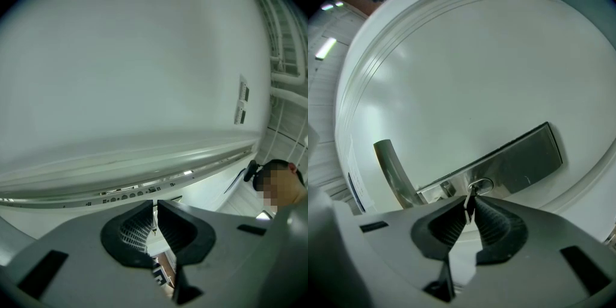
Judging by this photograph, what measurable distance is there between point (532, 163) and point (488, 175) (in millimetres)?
69

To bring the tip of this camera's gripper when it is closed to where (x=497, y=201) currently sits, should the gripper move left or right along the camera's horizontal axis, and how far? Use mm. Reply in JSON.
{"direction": "right", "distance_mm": 32}

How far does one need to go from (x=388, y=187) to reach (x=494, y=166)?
0.28 m

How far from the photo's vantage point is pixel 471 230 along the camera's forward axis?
158 mm

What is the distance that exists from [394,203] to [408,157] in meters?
0.16

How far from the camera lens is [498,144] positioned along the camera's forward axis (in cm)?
12.6

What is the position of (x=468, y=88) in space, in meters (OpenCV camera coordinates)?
(0.009, -0.105, 0.127)

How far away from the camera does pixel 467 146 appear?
141 millimetres

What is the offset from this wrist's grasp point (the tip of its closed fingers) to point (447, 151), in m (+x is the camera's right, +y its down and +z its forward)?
(-0.026, -0.056, 0.044)

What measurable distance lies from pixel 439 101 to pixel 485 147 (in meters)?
0.11

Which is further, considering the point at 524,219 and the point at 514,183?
the point at 514,183

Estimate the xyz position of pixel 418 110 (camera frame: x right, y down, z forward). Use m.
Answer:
(-0.084, -0.083, 0.157)

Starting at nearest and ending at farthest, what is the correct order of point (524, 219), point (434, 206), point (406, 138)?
point (524, 219), point (434, 206), point (406, 138)

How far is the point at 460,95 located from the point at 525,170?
0.504 feet

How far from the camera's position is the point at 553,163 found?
9.9cm

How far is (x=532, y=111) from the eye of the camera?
10.4cm

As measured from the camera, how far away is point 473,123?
0.436 ft

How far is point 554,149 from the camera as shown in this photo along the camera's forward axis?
0.318 ft

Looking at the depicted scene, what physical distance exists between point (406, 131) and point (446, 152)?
10.2cm

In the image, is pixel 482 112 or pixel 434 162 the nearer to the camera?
pixel 482 112

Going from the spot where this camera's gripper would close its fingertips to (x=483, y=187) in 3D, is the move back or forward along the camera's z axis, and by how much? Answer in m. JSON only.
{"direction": "forward", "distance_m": 0.025}

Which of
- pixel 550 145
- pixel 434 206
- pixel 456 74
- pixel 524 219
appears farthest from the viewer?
pixel 456 74

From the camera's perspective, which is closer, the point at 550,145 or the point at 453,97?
the point at 550,145

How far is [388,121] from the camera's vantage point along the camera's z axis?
0.607 feet

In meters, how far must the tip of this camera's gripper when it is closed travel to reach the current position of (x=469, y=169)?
0.04

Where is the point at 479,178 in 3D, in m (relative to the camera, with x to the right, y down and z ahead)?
(0.026, 0.038, 0.133)

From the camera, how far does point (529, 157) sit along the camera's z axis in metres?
0.11
